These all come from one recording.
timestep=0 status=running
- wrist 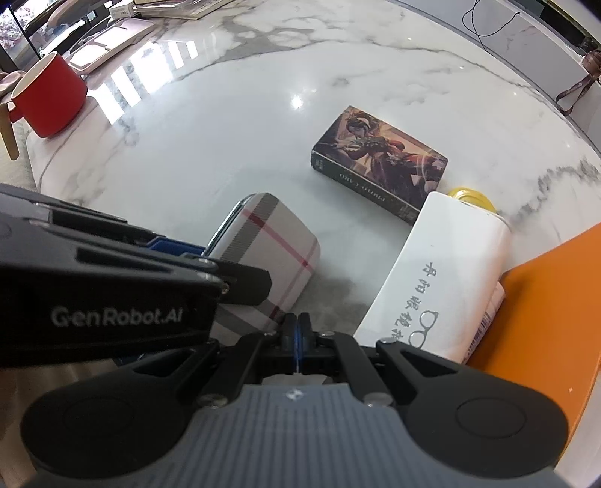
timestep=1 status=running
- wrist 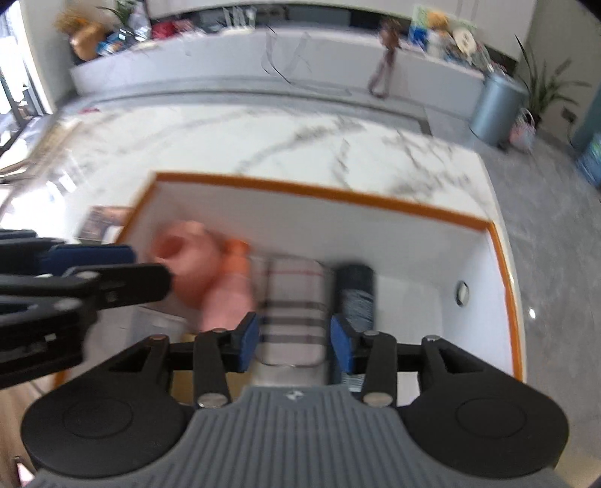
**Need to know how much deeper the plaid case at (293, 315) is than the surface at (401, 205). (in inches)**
1.8 inches

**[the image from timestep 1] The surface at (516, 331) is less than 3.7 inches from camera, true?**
Nope

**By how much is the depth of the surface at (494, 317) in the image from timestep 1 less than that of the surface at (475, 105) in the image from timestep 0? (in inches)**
2.2 inches

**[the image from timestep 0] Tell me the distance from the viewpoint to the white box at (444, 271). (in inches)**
5.0 inches

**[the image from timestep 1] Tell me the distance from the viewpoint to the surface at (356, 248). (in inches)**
10.2 inches

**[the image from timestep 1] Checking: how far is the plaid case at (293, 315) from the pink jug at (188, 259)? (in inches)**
4.1 inches

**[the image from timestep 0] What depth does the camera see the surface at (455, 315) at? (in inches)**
4.7 inches

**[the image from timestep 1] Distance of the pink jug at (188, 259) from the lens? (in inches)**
8.7 inches

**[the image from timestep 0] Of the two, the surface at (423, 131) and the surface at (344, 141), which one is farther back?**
The surface at (423, 131)

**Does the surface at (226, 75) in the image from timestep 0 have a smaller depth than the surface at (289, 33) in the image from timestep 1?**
Yep

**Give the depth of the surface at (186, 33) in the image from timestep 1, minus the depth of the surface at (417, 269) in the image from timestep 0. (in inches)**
49.9 inches

